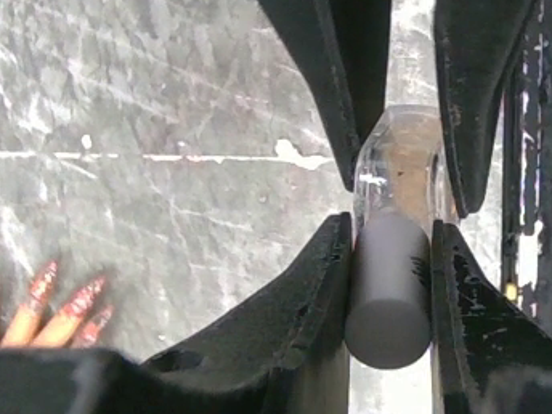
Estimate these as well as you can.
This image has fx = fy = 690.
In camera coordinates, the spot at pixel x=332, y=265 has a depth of 114 mm.
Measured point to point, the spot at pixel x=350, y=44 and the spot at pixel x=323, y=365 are 62 mm apart.
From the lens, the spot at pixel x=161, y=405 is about 45 mm away.
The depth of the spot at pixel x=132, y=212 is 455 mm.
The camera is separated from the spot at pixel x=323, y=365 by 89 mm.
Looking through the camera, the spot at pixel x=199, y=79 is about 431 mm away.
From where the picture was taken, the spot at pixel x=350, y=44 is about 126 mm away.
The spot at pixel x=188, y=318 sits 453 mm from the camera.
